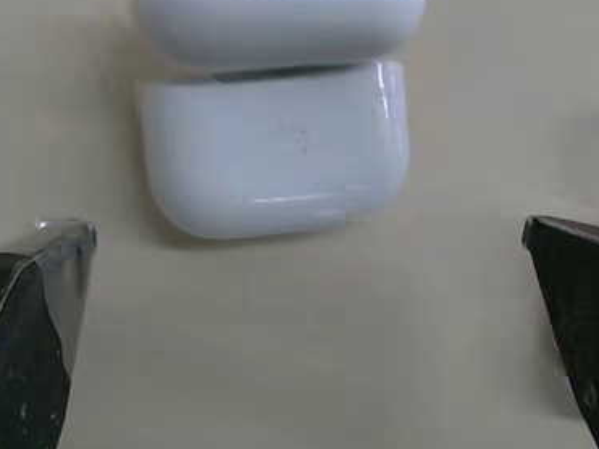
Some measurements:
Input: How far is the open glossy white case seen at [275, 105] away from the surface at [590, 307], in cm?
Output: Approximately 6.0 cm.
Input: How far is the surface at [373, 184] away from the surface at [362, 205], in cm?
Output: Approximately 0.5 cm.
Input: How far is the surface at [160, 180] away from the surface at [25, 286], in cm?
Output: Approximately 4.7 cm.
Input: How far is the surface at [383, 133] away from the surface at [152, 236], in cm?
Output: Approximately 4.8 cm.
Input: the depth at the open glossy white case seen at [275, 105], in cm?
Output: About 11.5 cm from the camera.
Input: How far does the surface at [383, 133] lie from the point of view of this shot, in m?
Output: Depth: 0.120 m.
